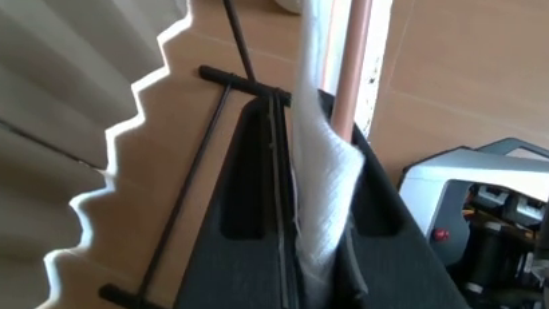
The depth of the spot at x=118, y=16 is one hundred ten centimetres.
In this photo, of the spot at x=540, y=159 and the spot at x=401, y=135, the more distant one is the spot at x=401, y=135.
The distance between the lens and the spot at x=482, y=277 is one hundred two centimetres.
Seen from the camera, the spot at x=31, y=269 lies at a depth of one hundred sixteen centimetres.
